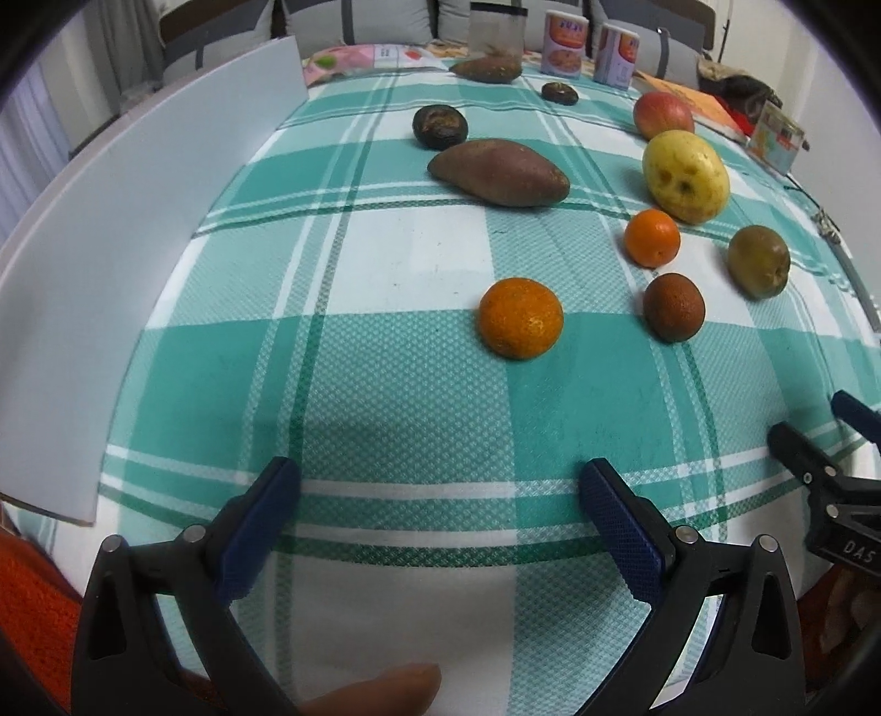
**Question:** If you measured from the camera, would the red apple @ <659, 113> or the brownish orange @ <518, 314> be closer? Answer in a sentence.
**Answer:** Measured from the camera, the closer of the red apple @ <659, 113> and the brownish orange @ <518, 314> is the brownish orange.

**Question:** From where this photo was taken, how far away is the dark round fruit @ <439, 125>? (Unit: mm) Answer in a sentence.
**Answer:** The photo places the dark round fruit @ <439, 125> at a depth of 199 millimetres.

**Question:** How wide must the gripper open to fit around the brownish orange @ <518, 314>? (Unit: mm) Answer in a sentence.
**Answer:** The span of the brownish orange @ <518, 314> from edge to edge is 32 millimetres.

